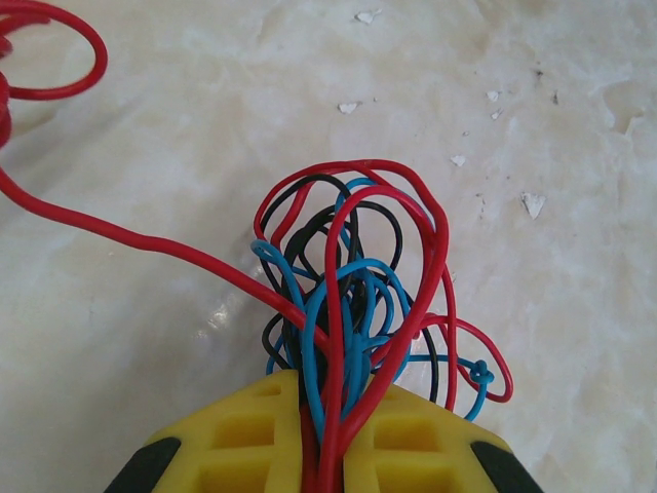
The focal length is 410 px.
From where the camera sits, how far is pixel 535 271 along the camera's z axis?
0.572 ft

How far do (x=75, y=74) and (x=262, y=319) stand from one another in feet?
0.33

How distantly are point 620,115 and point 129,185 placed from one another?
259mm

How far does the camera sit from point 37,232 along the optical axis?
0.12 meters

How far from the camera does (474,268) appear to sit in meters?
0.16

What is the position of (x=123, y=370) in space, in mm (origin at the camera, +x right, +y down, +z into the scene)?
(-56, 34, 114)

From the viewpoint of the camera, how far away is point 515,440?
0.15 m

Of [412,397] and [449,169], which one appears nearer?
[412,397]

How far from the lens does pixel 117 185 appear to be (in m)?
0.13

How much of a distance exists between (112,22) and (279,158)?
0.07m

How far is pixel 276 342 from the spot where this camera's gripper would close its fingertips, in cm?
3.5

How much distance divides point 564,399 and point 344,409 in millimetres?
136

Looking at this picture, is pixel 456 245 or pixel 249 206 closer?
pixel 249 206

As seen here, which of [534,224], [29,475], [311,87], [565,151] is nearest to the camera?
[29,475]

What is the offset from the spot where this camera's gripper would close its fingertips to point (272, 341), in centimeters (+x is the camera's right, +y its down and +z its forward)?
(-1.6, -0.5, 3.5)

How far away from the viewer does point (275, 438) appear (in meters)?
0.07

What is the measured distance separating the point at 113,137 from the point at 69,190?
0.02 m

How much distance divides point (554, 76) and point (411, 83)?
96mm

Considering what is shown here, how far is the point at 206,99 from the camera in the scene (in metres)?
0.14

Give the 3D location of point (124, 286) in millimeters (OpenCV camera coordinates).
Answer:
(-59, 11, 120)

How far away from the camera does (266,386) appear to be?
83 mm

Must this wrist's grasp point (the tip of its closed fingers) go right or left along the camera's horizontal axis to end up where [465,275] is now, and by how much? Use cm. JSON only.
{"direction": "right", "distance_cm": 5.7}

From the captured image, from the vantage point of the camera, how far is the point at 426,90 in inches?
7.19

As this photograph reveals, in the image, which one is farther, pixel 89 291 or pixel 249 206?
pixel 249 206

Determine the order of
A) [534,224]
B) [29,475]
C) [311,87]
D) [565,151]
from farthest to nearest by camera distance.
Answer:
[565,151]
[534,224]
[311,87]
[29,475]

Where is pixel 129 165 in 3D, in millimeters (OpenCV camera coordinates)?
(-62, -27, 130)

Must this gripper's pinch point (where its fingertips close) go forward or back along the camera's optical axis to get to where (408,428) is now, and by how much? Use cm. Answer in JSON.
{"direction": "back", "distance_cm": 2.4}
